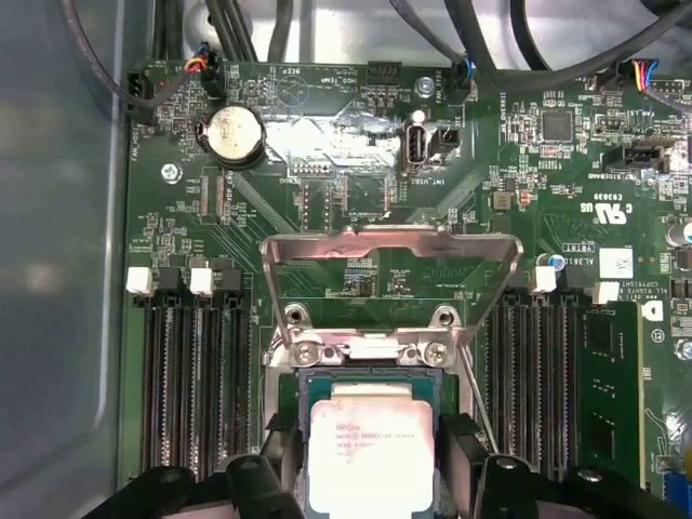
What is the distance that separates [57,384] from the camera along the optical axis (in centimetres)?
12.4

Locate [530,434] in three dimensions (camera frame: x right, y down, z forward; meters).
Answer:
(0.068, 0.062, 0.156)

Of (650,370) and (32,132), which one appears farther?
(650,370)

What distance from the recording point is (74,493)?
132 mm

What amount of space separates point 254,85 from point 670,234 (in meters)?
0.170

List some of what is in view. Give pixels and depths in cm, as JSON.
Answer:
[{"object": "cpu", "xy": [368, 433], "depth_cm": 14.7}, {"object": "motherboard", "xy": [357, 183], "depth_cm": 16.2}]

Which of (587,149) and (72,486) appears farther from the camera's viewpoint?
(587,149)

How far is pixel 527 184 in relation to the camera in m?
0.164

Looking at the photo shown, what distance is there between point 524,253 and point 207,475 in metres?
0.143

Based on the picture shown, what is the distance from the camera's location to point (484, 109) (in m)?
0.165

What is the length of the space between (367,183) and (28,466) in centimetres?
13.5

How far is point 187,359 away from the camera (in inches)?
6.06

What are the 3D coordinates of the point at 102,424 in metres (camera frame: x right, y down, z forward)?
(-0.084, 0.055, 0.147)

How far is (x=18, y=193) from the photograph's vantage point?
108 mm

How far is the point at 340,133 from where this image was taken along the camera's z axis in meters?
0.163

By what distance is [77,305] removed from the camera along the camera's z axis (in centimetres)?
13.4

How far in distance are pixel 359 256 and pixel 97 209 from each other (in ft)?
0.303

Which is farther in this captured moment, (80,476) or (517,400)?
(517,400)
